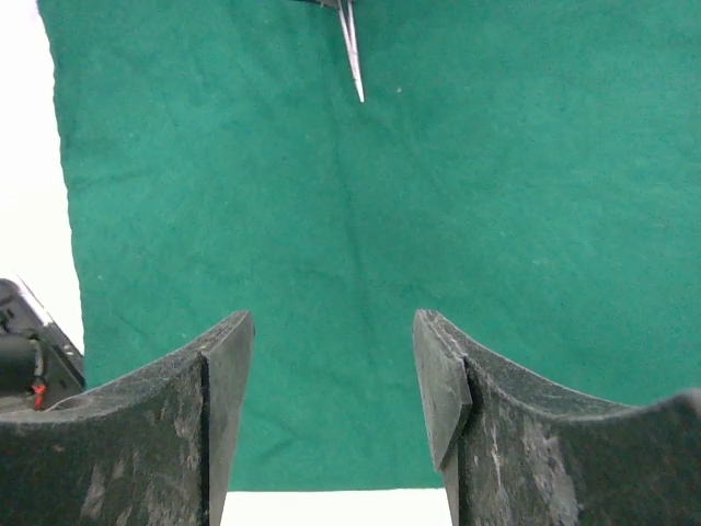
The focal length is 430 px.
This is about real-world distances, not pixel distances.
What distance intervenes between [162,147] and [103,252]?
0.116 meters

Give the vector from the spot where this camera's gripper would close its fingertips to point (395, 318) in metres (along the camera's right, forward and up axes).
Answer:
(0.036, 0.146, -0.018)

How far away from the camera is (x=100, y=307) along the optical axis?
0.403 metres

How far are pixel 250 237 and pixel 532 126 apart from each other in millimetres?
219

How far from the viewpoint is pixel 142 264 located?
385 millimetres

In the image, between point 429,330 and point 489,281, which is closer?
point 429,330

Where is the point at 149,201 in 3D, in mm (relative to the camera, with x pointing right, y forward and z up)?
(-184, 388, 58)

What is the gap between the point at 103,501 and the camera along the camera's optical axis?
6.1cm

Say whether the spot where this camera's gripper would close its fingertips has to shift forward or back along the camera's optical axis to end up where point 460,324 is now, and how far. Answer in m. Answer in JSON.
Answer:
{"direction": "forward", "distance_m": 0.130}

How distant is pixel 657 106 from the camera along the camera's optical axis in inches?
9.56

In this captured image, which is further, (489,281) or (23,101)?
(23,101)

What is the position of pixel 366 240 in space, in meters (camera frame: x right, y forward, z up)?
(0.010, 0.307, 0.017)

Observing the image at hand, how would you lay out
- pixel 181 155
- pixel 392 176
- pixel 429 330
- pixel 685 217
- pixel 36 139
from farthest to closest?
1. pixel 36 139
2. pixel 181 155
3. pixel 392 176
4. pixel 685 217
5. pixel 429 330

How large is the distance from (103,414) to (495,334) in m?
0.244

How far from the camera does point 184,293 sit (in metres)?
0.366

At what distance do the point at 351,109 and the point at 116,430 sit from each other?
0.295 meters

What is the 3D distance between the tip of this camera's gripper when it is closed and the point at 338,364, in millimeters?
168

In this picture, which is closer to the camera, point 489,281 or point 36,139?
point 489,281

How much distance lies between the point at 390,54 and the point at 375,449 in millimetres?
279

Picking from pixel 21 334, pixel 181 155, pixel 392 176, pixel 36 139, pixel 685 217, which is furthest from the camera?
pixel 36 139

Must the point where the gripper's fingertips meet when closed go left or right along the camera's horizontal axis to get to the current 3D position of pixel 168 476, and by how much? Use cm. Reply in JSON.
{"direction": "left", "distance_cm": 2.6}

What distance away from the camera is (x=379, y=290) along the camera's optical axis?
0.987 feet

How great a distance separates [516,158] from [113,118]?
370 mm

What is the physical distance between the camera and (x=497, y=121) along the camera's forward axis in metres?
0.277

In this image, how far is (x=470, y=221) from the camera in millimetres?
280

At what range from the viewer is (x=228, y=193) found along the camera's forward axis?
0.355 metres

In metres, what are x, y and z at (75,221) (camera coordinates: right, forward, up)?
(-0.275, 0.423, 0.043)
